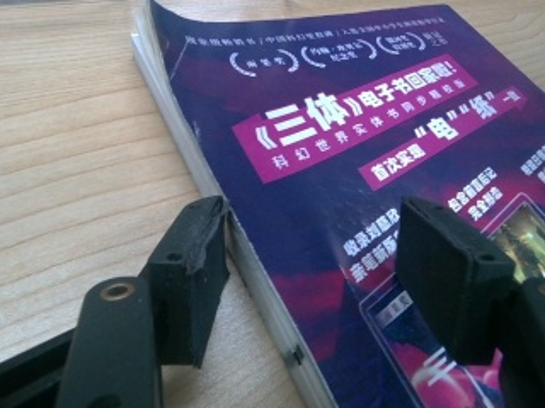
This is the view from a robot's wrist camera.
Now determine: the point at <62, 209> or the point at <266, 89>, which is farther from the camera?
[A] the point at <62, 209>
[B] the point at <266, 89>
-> B
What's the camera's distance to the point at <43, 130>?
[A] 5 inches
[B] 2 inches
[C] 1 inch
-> A
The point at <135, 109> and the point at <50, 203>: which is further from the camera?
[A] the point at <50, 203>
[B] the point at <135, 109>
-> B
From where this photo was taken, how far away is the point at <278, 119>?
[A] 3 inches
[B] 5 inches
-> B
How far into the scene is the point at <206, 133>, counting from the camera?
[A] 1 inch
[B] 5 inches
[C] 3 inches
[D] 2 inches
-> B
